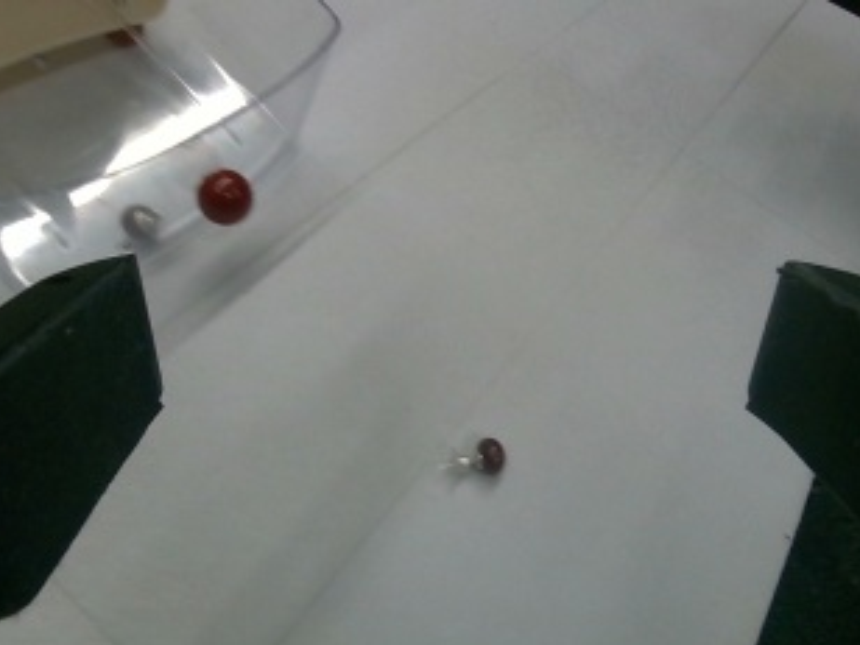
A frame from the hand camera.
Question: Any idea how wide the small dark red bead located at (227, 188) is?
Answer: I'd say 16 mm.

